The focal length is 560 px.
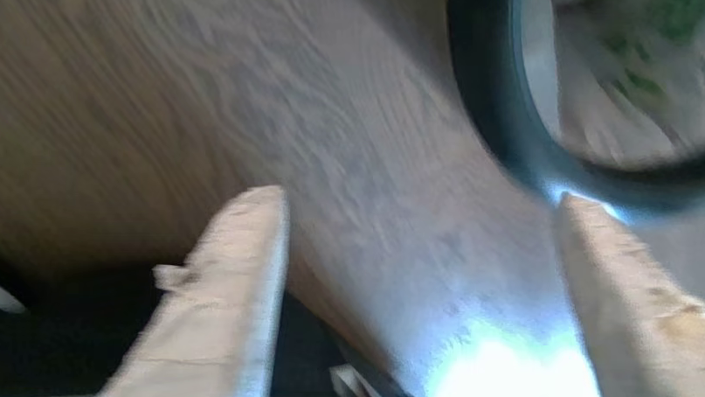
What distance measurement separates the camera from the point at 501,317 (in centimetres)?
75.8

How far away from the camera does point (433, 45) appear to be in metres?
0.54

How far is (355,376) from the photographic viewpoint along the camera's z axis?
24.01 inches

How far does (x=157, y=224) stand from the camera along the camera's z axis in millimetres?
591

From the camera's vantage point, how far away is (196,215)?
0.59 m

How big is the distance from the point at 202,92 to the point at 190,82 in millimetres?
14

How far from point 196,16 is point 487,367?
2.012 ft

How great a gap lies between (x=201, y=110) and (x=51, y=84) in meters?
0.12

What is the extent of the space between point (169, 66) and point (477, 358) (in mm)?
568

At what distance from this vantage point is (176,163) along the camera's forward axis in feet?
1.83

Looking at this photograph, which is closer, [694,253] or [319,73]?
[319,73]

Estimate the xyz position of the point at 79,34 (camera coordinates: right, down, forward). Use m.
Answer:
(-0.219, -0.130, 0.473)

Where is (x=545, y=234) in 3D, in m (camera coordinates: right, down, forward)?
(0.238, 0.046, 0.687)

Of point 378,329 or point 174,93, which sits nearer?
point 174,93

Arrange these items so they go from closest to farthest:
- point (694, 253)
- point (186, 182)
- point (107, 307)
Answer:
point (107, 307)
point (186, 182)
point (694, 253)

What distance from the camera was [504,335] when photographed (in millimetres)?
778

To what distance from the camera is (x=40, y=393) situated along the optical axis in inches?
14.53

